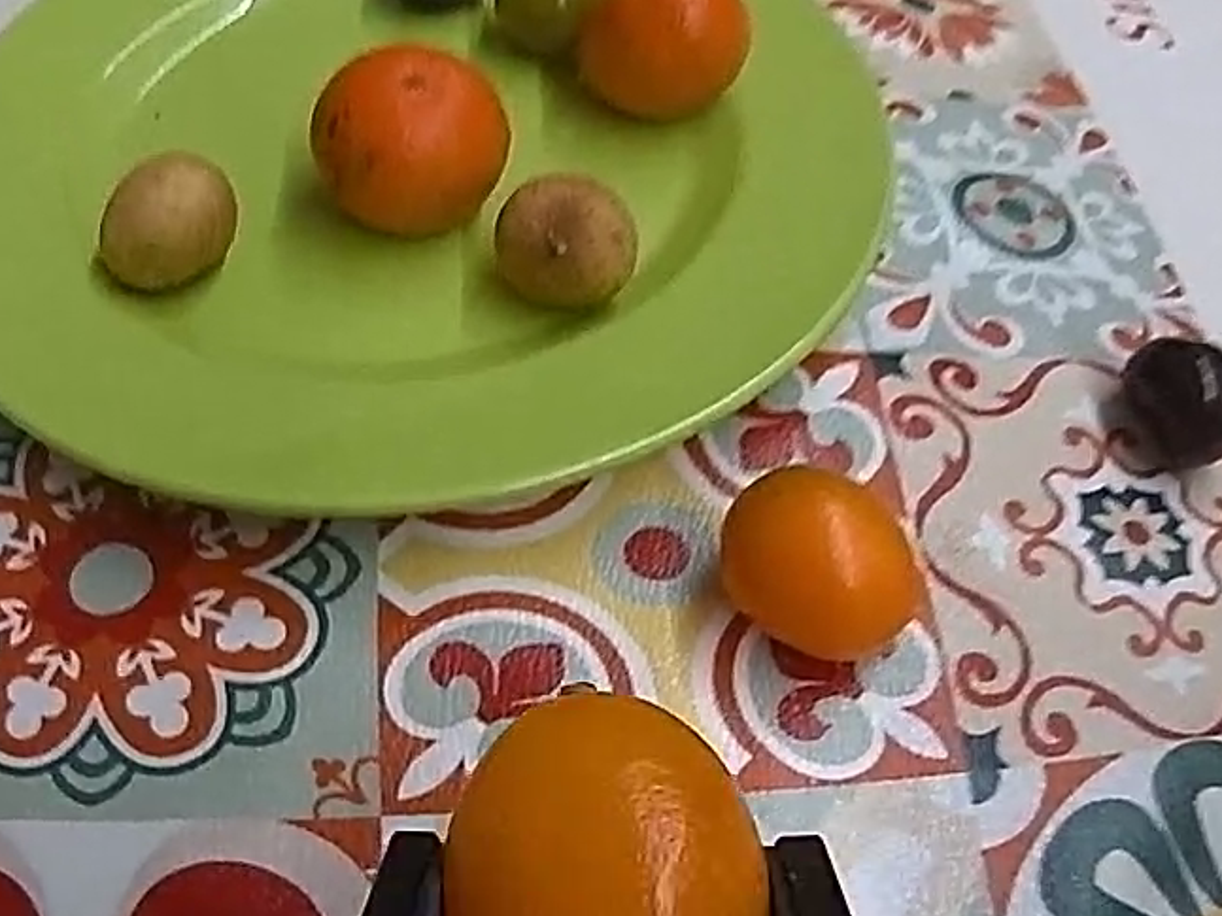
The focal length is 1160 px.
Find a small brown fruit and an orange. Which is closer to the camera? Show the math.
Small brown fruit: pixel (560, 240), depth ≈ 21.0 cm
Orange: pixel (601, 871), depth ≈ 10.3 cm
Comparison: 10.3 < 21.0
Closer: orange
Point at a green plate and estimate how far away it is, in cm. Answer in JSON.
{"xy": [339, 369], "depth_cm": 21.7}
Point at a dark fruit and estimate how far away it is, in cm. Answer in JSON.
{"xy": [1179, 410], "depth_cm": 22.1}
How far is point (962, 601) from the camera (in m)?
0.21
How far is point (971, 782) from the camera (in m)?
0.19
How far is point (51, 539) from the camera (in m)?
0.20
